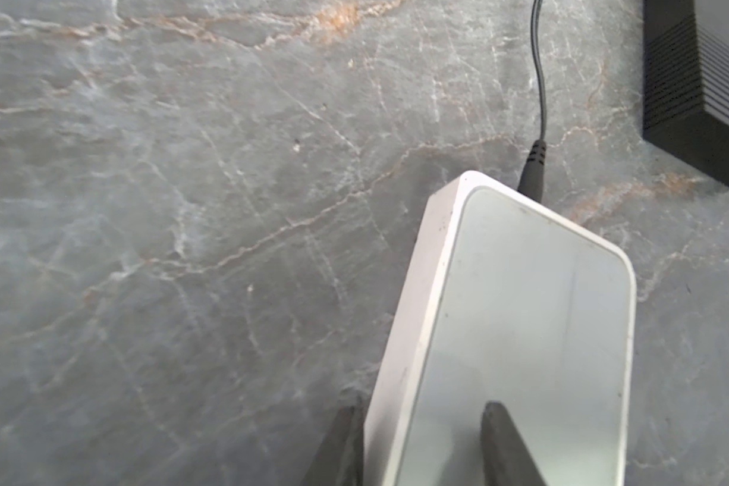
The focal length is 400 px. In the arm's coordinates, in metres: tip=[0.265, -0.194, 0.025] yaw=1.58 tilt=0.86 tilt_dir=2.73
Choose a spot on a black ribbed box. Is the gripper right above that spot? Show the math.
Black ribbed box: at (714, 114)
Going straight down, the gripper lands at: (411, 436)
Error right in the image ~ 0.131 m
Error up in the image ~ 0.102 m
Image right, in the arm's axes = (cos(yaw), sin(yaw)) = (cos(1.58), sin(1.58)) = (-0.009, 1.000)
Image up, in the arm's axes = (-sin(yaw), cos(yaw)) = (-1.000, -0.009)
Move = error right * image right + error up * image up = 0.131 * (-0.009, 1.000) + 0.102 * (-1.000, -0.009) = (-0.103, 0.130) m
Goal = tip + move = (0.265, -0.194) + (-0.103, 0.130) = (0.162, -0.064) m
Length of the move = sqrt((-0.103)**2 + 0.130**2) = 0.166 m
Lined up (within 0.02 m)? 0.166 >= 0.02, so no
